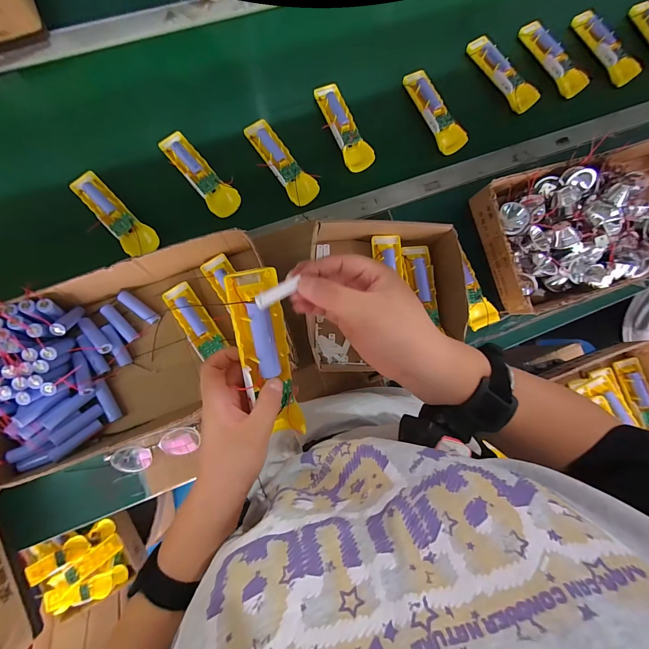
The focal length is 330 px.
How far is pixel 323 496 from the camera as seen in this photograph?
0.25 metres

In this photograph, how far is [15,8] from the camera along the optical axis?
49.1 cm

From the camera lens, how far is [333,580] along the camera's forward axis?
0.569ft

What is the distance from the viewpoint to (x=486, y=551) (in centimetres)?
16.3

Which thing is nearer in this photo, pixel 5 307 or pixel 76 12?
pixel 5 307

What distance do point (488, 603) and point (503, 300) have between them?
0.48 metres

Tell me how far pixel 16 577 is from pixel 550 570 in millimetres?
628

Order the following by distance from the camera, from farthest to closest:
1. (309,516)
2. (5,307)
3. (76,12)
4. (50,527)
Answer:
(76,12) > (50,527) > (5,307) > (309,516)

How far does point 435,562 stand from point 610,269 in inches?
22.59

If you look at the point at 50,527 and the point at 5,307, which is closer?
the point at 5,307

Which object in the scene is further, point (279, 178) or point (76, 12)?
point (76, 12)

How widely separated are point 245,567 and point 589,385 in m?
0.68

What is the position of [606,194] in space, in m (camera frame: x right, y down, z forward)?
(0.454, -0.210, 0.519)

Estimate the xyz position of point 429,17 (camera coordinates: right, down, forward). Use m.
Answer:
(0.204, -0.598, 0.625)

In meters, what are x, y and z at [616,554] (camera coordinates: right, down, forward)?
(0.136, 0.107, 0.153)

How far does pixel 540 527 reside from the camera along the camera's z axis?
0.17 m

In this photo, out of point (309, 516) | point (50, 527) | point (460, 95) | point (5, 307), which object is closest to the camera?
point (309, 516)

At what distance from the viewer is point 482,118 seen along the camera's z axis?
2.006 ft

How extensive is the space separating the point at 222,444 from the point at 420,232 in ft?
1.25

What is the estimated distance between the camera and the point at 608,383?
596 mm

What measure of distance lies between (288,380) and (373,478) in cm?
10.5

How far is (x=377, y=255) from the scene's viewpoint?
0.48 metres

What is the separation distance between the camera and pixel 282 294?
23.2 centimetres
